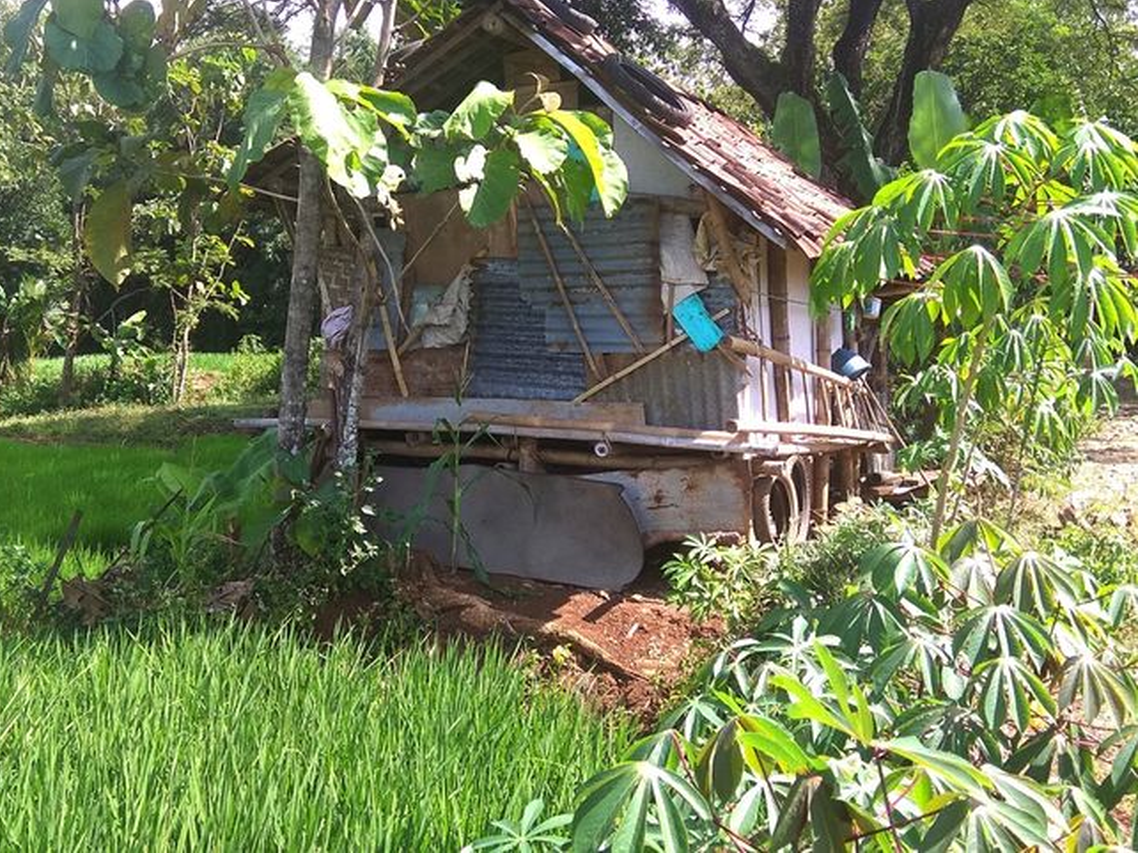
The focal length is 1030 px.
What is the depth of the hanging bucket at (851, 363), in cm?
812.5
